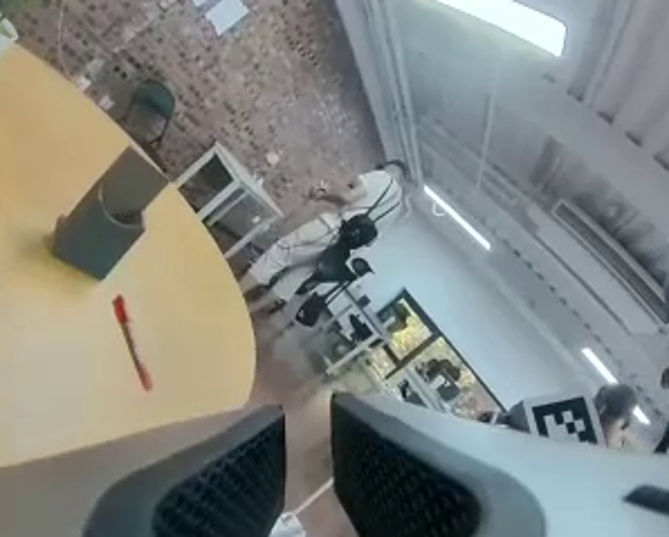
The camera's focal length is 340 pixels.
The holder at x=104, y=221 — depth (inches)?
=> 14.5 in.
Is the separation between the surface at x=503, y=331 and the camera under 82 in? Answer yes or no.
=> No.
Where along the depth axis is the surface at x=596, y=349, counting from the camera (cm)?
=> 395.5 cm.
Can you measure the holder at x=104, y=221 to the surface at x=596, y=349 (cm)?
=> 534.7 cm.
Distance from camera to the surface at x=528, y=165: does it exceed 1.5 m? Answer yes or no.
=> Yes.
